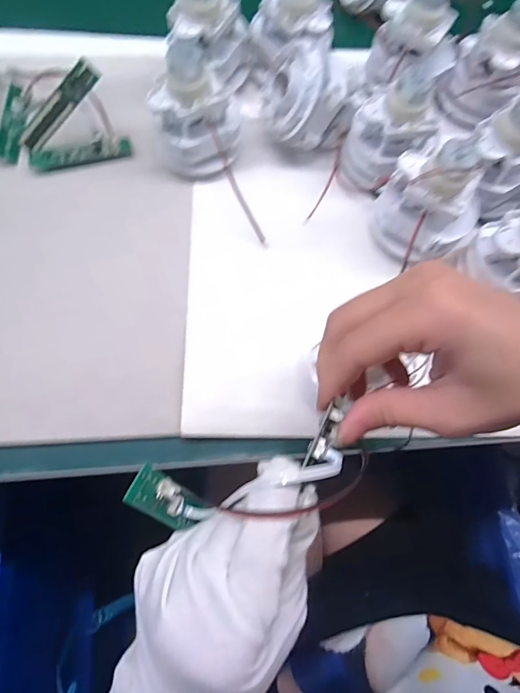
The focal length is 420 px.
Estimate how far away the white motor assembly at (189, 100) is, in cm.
32.5
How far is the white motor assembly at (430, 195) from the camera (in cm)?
30.8
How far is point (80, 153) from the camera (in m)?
0.350
